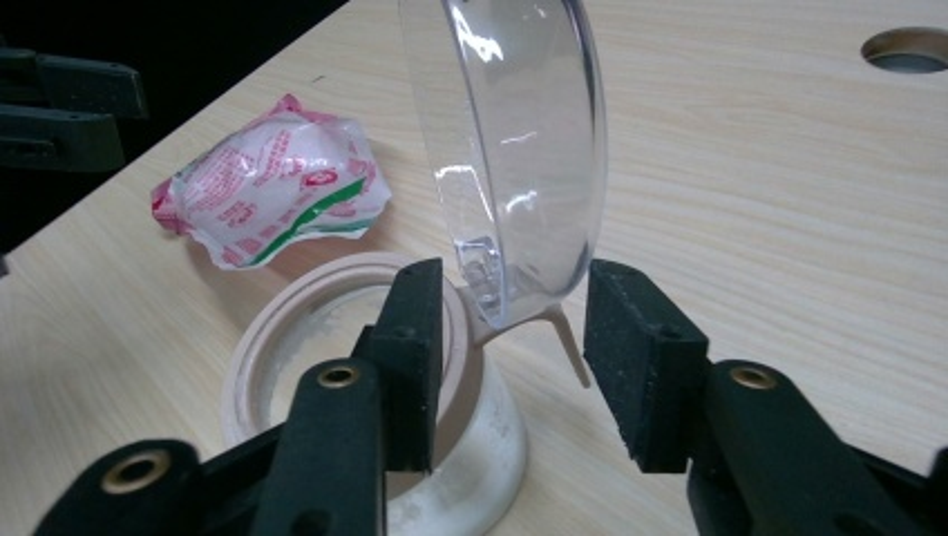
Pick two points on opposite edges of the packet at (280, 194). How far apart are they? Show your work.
Real size: about 11.2 cm
Endpoints: (206, 247), (363, 137)
Size in pixels = sqrt((363 - 206)^2 + (247 - 137)^2) = 192 px
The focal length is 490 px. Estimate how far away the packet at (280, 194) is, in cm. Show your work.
Distance from the camera = focal length * real size / size in pixels = 490 * 11.2 / 192 = 28.6 cm
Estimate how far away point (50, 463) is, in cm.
26.7
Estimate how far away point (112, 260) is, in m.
0.376
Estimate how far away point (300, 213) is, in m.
0.263
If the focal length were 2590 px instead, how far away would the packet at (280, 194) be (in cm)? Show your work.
Distance from the camera = focal length * real size / size in pixels = 2590 * 11.2 / 192 = 151.1 cm
